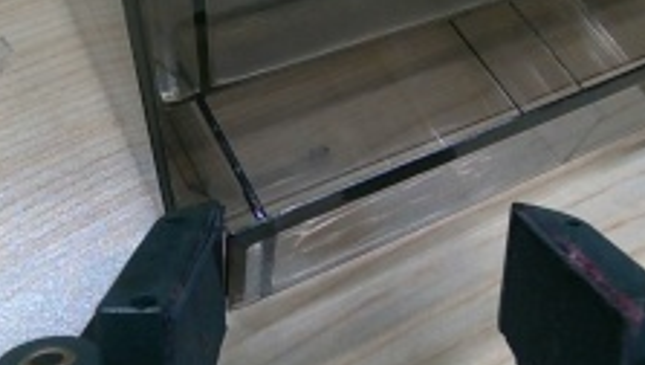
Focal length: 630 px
> Of the two, the spot at (383, 302) and the spot at (177, 250), which one is farther back?
spot at (383, 302)
> Say which is nearer to the lens: the spot at (336, 322) or the spot at (574, 357).
spot at (574, 357)
> Quick one: depth of the spot at (128, 163)? Measure in centimeters. Just the number.
17.2
> Which of the two, the spot at (345, 340) or the spot at (562, 317), is further from the camera?
spot at (345, 340)
